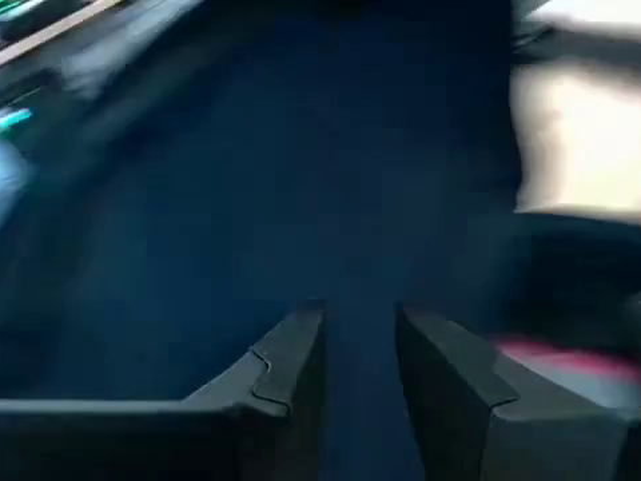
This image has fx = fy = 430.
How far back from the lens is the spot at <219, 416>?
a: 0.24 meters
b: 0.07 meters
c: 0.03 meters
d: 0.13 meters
c
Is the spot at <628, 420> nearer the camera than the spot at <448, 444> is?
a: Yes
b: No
a
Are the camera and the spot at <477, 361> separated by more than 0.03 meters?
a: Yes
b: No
a
